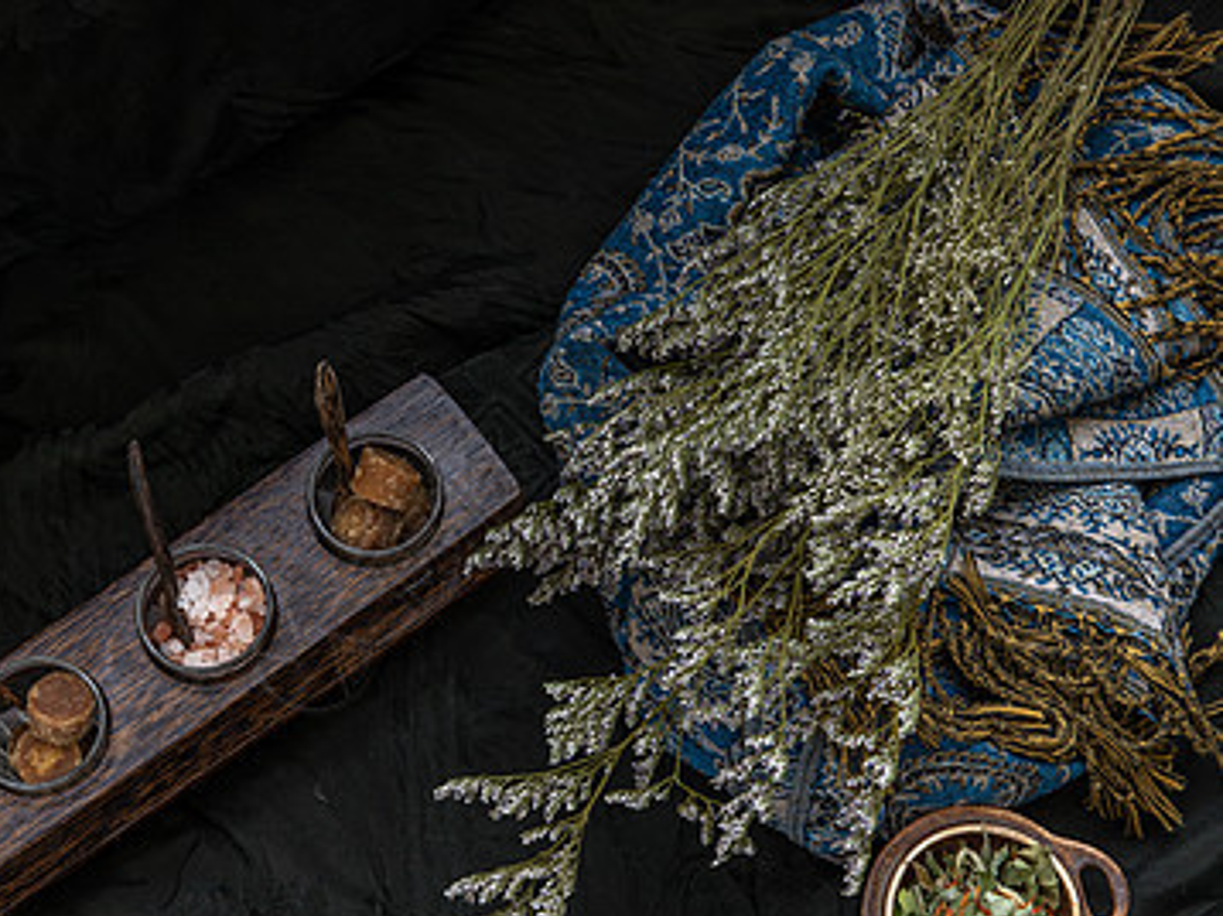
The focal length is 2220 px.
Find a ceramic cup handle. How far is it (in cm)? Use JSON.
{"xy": [1115, 883], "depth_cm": 93.5}
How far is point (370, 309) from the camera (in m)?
1.093
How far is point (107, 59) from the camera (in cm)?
96.4
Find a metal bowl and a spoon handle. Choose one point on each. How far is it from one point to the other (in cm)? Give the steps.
Metal bowl: pixel (11, 719), depth ≈ 95.8 cm
Spoon handle: pixel (158, 548), depth ≈ 90.5 cm
Offset in the image plane ≈ 10.3 cm
Depth offset = 95.8 - 90.5 = 5.3 cm
Total distance = √(offset in the image plane² + depth offset²) = √(10.3² + 5.3²) = 11.6 cm
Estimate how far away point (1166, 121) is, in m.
1.011
